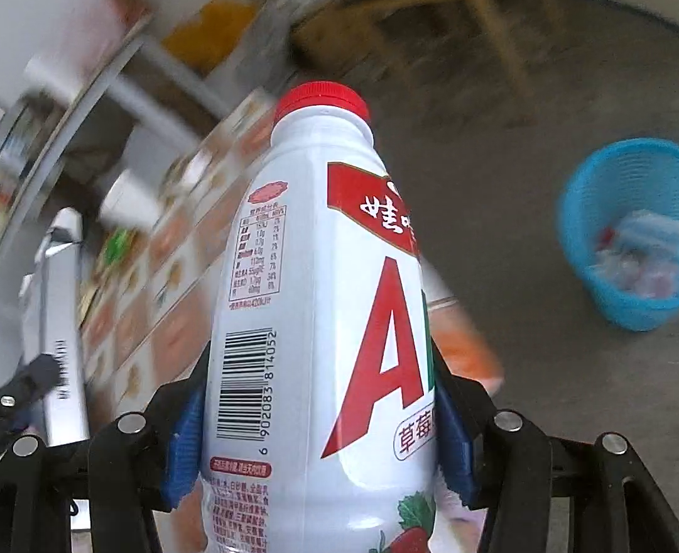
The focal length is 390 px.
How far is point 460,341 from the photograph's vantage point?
22.3cm

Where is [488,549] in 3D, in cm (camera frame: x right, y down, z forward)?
(2.5, 4.5, 4.8)

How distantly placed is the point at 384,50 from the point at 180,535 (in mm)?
1035

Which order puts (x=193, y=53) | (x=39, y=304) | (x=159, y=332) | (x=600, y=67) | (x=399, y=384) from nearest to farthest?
(x=399, y=384) < (x=39, y=304) < (x=159, y=332) < (x=600, y=67) < (x=193, y=53)

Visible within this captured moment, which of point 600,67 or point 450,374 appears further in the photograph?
point 600,67

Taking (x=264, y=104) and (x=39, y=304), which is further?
(x=264, y=104)

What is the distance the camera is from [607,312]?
0.507 meters

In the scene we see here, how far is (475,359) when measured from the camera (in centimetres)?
21.5

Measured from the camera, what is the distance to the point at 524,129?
0.794 metres

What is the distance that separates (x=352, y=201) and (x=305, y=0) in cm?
151.6

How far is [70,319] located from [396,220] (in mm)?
195

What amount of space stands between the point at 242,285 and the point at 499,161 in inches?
33.45

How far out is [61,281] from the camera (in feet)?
0.636

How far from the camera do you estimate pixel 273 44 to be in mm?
1220

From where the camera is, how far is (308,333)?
0.275 feet

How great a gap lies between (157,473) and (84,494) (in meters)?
0.021

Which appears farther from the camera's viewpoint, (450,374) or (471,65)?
(471,65)

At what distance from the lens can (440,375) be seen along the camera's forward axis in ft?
0.321

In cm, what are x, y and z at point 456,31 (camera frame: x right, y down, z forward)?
(38.6, -76.9, 100.9)

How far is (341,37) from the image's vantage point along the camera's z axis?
1.298 meters

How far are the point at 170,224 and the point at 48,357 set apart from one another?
0.383 meters

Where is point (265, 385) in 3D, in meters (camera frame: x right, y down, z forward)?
(-0.016, 0.024, 0.082)

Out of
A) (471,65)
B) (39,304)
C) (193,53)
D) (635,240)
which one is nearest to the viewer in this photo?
(39,304)
